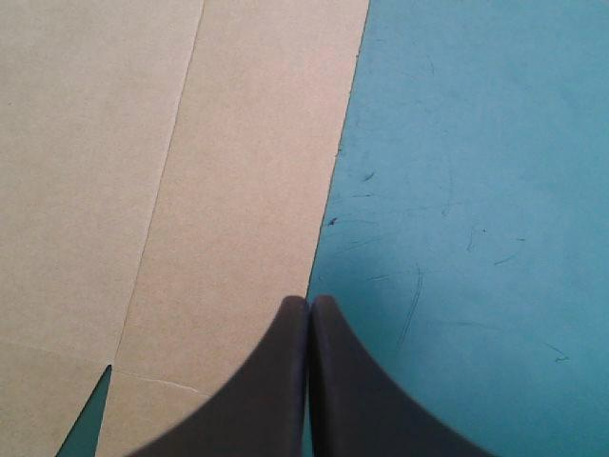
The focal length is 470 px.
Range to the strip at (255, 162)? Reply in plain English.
272 mm, roughly.
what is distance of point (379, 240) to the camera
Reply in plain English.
Maybe 262 mm.
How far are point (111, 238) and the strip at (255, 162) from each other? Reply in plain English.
~94 mm
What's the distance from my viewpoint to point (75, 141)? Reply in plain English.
It's 283 mm away.
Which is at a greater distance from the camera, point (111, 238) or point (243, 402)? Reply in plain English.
It's point (111, 238).
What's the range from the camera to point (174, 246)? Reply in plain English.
Approximately 270 mm.
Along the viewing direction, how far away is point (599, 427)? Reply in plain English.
Depth: 242 mm.
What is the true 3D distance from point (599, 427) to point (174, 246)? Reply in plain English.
245 mm or so.
